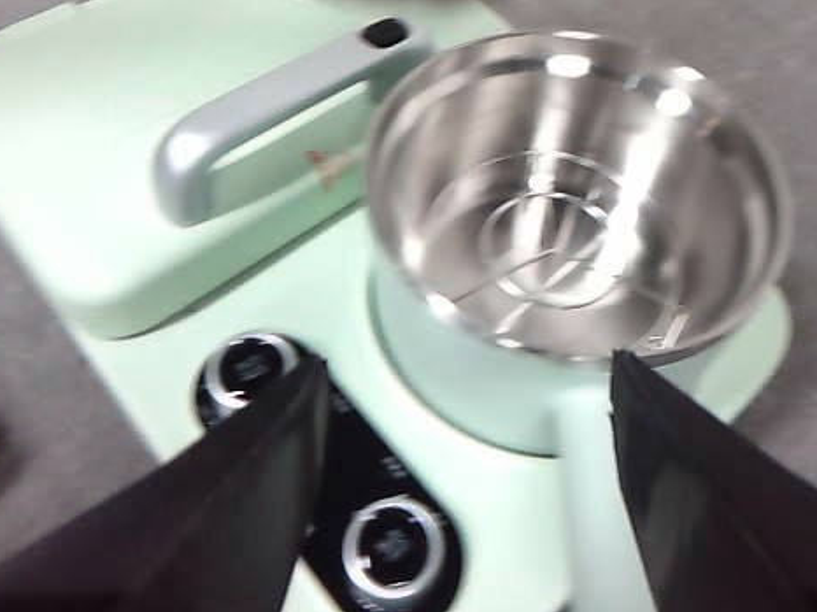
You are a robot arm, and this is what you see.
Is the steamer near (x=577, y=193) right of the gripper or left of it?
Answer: Right.
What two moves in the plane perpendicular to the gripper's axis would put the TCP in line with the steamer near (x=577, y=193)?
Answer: 1.9 inches right, 2.3 inches down.
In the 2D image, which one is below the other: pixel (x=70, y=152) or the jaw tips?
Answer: The jaw tips.
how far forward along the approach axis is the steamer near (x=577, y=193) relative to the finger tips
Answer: Roughly 8.9 inches.
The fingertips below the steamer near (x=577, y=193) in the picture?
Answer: Yes.
